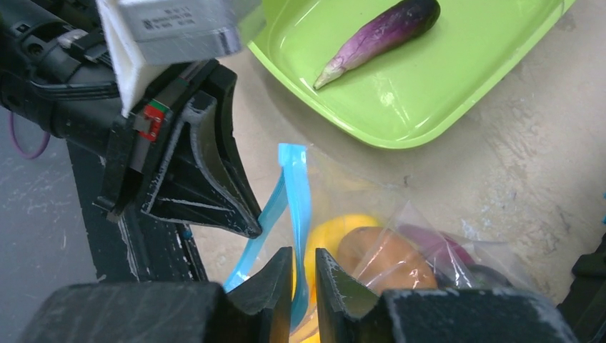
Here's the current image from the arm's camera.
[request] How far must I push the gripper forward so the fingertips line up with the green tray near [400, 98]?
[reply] 25.3 cm
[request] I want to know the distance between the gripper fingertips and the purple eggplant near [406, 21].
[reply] 32.0 cm
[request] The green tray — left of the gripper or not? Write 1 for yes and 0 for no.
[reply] 0
